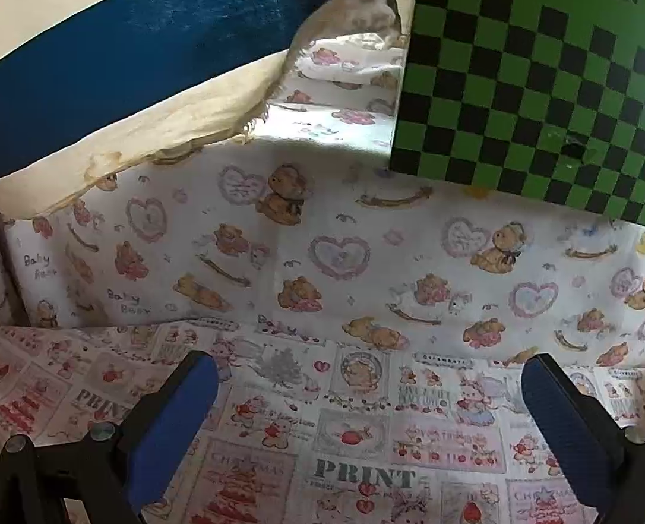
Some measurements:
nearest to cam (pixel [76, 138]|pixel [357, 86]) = pixel [76, 138]
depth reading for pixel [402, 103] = 5.6 inches
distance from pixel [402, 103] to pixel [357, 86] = 5.2 inches
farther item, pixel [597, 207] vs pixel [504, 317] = pixel [504, 317]
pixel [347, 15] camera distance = 4.7 inches
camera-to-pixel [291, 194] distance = 8.0 inches
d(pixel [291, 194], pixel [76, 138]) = 5.0 inches
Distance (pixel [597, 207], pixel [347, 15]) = 6.1 inches
